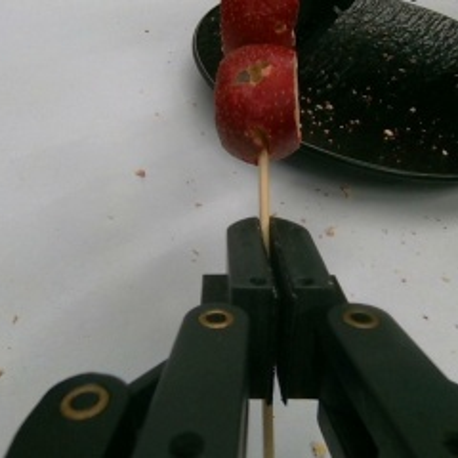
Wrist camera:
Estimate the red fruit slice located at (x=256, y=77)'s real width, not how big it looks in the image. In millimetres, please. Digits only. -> 20
